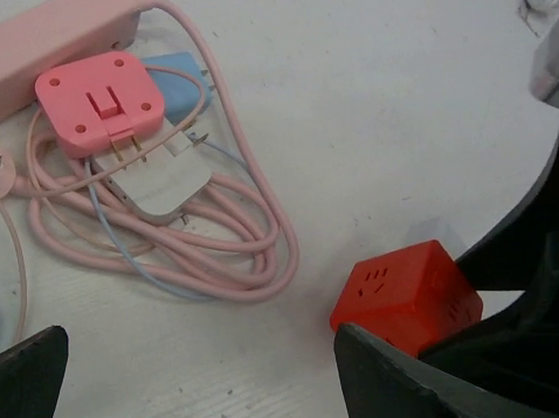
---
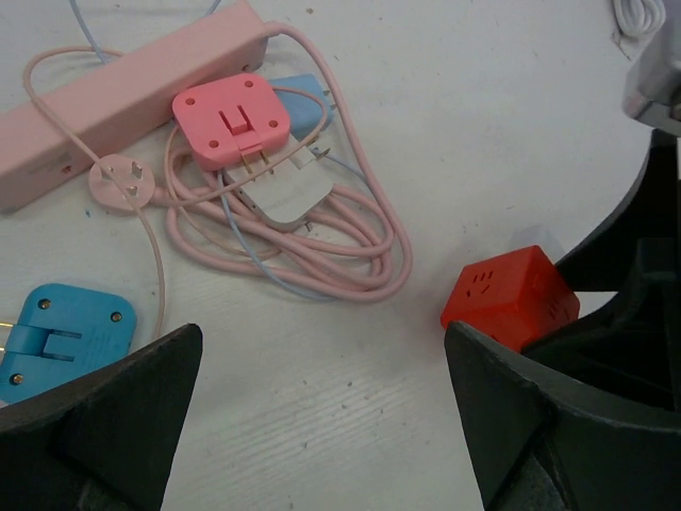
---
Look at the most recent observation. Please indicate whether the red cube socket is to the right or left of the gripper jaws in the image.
right
